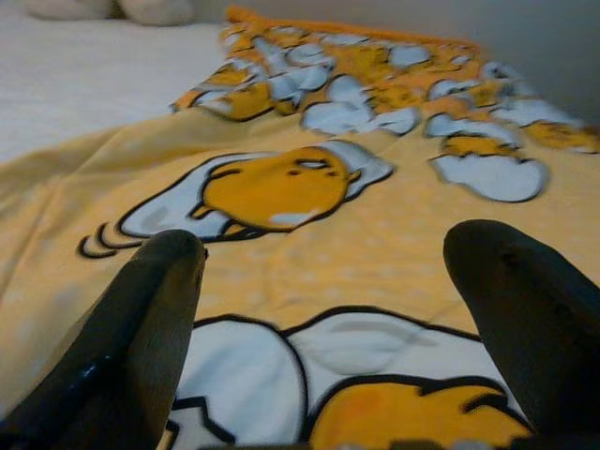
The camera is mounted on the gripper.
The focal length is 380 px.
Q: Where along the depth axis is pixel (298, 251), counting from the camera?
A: 30.6 centimeters.
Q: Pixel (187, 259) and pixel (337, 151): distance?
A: 35.7 centimeters.
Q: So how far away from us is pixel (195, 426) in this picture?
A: 21.4 centimeters.
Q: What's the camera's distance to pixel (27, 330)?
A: 23.3 centimeters.
